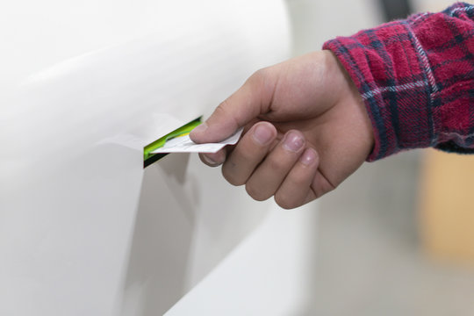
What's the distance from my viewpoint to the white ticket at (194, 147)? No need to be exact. 52 centimetres
